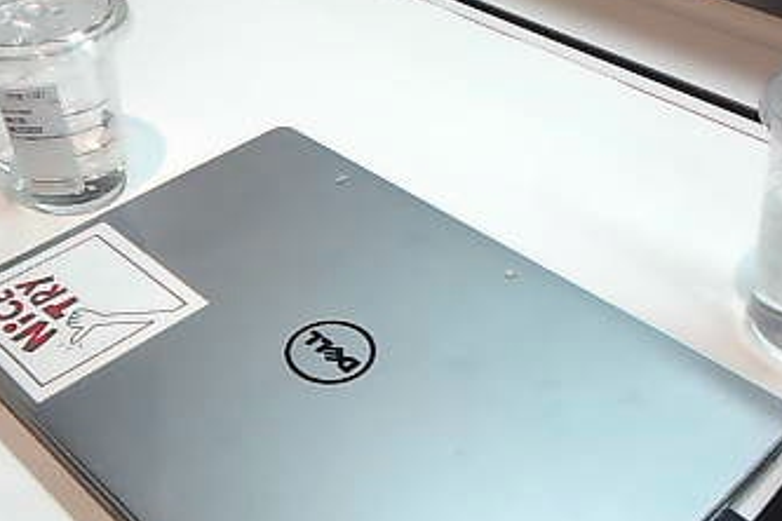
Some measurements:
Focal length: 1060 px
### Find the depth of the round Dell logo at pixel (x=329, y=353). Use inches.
18.5 inches

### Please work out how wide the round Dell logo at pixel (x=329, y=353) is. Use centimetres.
3.9 centimetres

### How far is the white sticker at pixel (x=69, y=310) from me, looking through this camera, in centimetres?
49.8 centimetres

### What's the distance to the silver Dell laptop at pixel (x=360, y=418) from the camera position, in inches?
17.3 inches

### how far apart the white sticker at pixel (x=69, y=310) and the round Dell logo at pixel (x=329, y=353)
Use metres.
0.126 metres

